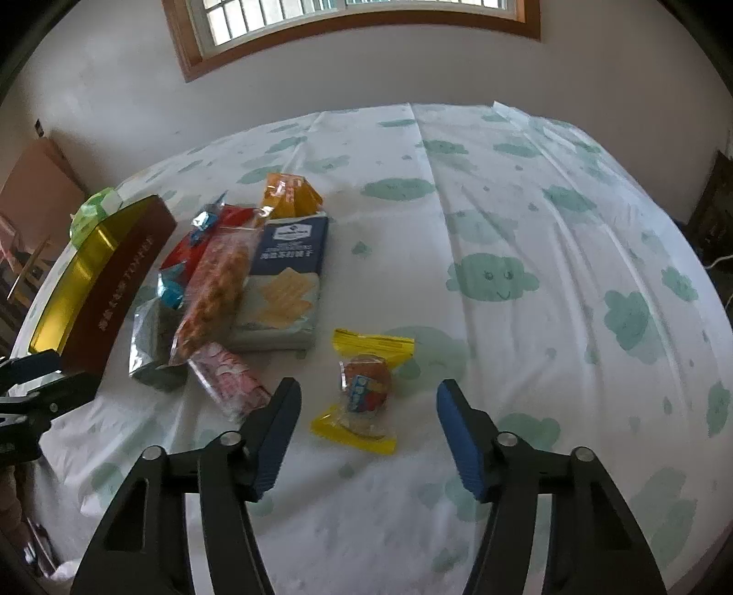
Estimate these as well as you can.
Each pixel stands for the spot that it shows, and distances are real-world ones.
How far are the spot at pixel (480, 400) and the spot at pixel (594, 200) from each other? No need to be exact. Around 28 cm.
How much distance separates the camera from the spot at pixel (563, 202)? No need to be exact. Around 22 cm.
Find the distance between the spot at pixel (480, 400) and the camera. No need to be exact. Around 14 cm.
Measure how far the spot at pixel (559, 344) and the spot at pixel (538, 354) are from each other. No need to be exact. Around 2 cm.
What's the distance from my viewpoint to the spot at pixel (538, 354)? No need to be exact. Around 14 cm.
